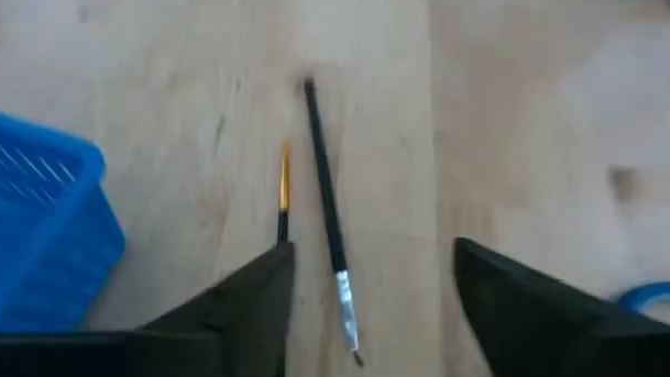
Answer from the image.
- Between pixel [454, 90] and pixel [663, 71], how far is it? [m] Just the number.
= 0.145
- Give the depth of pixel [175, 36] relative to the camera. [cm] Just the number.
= 20.2
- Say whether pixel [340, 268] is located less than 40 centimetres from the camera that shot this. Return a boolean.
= True
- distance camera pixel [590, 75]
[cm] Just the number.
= 21.6
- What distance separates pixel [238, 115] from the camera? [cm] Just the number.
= 18.2
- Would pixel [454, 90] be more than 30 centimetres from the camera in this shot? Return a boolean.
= False
